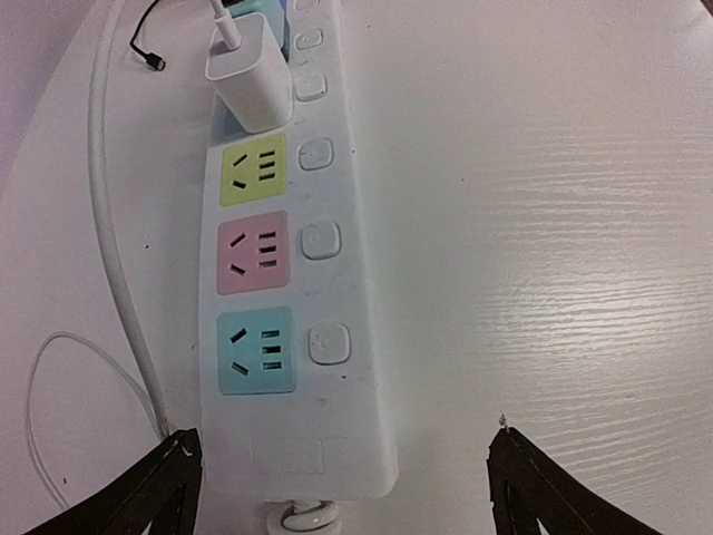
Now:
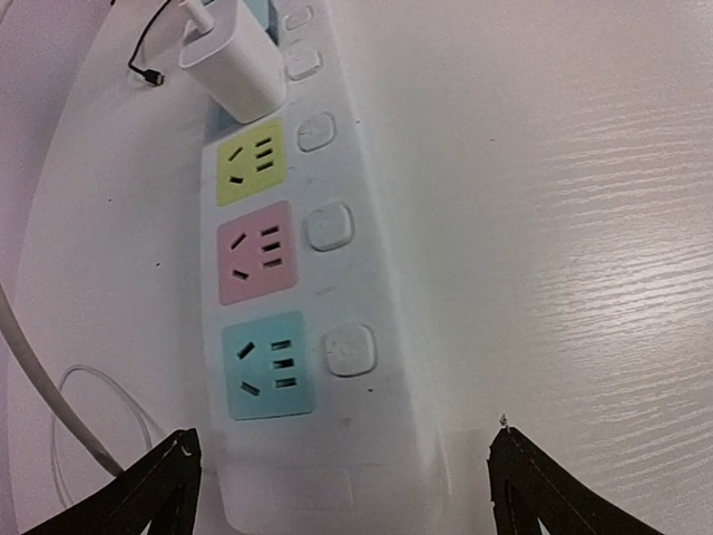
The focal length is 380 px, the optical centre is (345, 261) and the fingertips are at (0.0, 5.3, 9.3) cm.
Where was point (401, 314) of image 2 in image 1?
[373, 319]
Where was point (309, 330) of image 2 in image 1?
[296, 324]
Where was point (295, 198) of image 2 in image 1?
[293, 210]
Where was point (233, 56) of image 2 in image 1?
[255, 76]
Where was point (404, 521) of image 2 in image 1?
[365, 484]
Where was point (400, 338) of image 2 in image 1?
[371, 338]
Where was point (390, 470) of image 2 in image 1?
[356, 443]
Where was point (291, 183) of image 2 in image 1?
[290, 196]
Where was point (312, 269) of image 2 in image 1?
[303, 273]
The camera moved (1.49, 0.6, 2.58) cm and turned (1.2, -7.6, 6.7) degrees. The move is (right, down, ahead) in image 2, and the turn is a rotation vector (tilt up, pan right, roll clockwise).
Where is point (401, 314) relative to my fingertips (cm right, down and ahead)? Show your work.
Match in image 1: (373, 319)
Lens distortion: small
Without the rotation = (373, 319) rotated by (-1.2, 7.6, -6.7) degrees = (432, 322)
Shift in x = 432 - 401 = 31 px
Pixels from centre = 432 - 345 = 87 px
Depth = (focal length × move right - pixels from centre × move ahead) / shift = (380 × 1.49 - 87 × 2.58) / 31 = (566.2 - 224.46) / 31 = 341.74 / 31 = 11.0 cm
Right of the camera = (x - centre x) × depth / focal length = (401 - 345) × 11.0 / 380 = 1.6 cm
Down from the camera = (y - centre y) × depth / focal length = (314 - 261) × 11.0 / 380 = 1.5 cm
From the fingertips = (right, down, depth) - fingertips = (1.6, 1.5, 11.0) - (0.0, 5.3, 9.3) = (1.6, -3.8, 1.7) cm
Between the fingers? no
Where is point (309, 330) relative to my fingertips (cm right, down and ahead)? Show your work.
Match in image 1: (296, 324)
Lens distortion: small
Without the rotation = (296, 324) rotated by (-1.2, 7.6, -6.7) degrees = (355, 334)
Shift in x = 355 - 309 = 46 px
Pixels from centre = 355 - 345 = 10 px
Depth = (focal length × move right - pixels from centre × move ahead) / shift = (380 × 1.49 - 10 × 2.58) / 46 = (566.2 - 25.8) / 46 = 540.4 / 46 = 11.7 cm
Right of the camera = (x - centre x) × depth / focal length = (309 - 345) × 11.7 / 380 = -1.1 cm
Down from the camera = (y - centre y) × depth / focal length = (330 - 261) × 11.7 / 380 = 2.1 cm
From the fingertips = (right, down, depth) - fingertips = (-1.1, 2.1, 11.7) - (0.0, 5.3, 9.3) = (-1.1, -3.2, 2.4) cm
Between the fingers? no
